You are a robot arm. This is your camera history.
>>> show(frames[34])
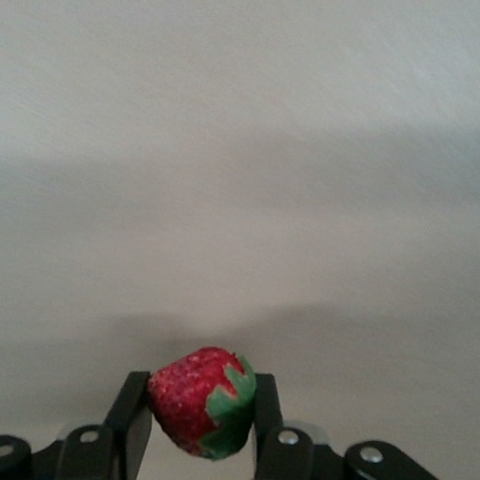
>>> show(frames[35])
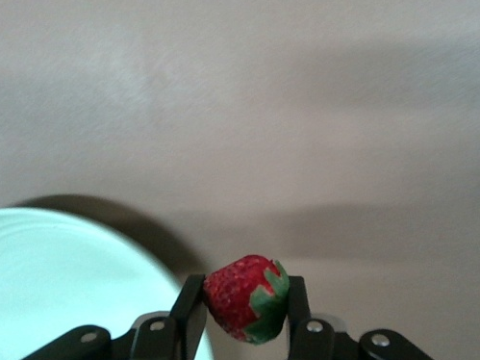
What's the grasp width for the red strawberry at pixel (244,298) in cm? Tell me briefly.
Approximately 3.1 cm.
